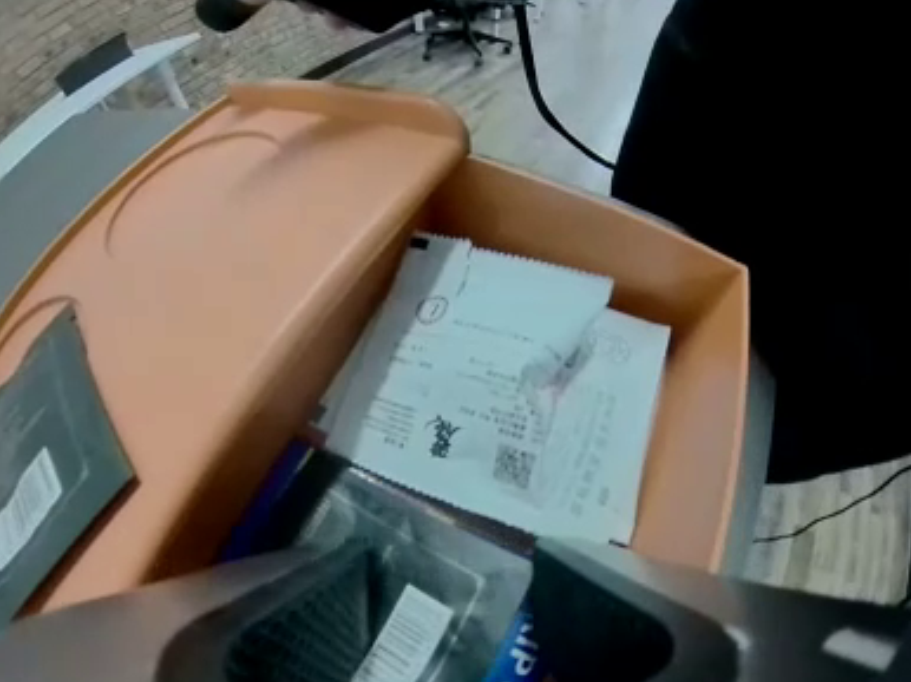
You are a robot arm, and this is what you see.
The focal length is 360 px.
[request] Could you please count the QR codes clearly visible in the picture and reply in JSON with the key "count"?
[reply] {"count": 1}
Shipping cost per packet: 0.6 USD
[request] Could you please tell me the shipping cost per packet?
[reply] The shipping cost per packet is 0.6 USD.
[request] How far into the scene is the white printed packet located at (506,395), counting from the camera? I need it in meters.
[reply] It's about 0.111 m away.
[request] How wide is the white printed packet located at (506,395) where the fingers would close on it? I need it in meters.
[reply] Around 0.117 m, I'd say.
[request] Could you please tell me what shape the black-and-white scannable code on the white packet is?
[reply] Roughly square
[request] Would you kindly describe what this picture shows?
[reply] A gripper holds a clear plastic package with a barcode label over an open orange bin containing white printed packets, in a room with a wood-look floor and a brick wall.
